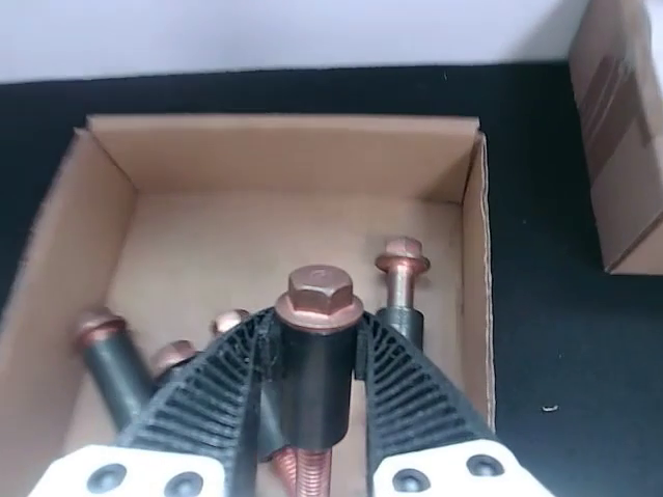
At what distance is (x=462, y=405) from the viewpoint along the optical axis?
9.2 cm

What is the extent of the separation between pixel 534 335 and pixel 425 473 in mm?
128

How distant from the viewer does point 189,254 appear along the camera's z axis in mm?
228

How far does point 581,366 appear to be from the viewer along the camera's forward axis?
0.583 ft

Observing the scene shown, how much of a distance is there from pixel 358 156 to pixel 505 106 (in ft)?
0.289

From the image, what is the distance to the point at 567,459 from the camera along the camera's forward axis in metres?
0.165

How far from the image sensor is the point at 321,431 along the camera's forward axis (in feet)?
0.412

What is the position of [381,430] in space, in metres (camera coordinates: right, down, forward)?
(0.009, 0.033, 0.088)

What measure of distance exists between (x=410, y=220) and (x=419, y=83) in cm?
8.4

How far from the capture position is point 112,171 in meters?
0.233

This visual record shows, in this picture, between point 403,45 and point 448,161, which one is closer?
point 448,161

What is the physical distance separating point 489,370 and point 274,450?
84mm

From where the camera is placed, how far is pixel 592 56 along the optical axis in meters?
0.223

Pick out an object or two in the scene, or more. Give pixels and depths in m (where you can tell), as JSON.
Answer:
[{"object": "dark sleeve", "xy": [310, 384], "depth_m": 0.119}, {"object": "copper bolt", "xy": [319, 297]}, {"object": "cardboard box", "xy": [279, 126], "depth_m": 0.195}]

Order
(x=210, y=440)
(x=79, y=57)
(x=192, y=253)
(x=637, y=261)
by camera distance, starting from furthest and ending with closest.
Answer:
(x=79, y=57) → (x=192, y=253) → (x=637, y=261) → (x=210, y=440)

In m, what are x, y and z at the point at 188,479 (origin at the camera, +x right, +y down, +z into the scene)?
(-0.022, 0.036, 0.074)

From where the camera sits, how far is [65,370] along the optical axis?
207 mm

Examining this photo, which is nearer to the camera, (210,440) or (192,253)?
(210,440)
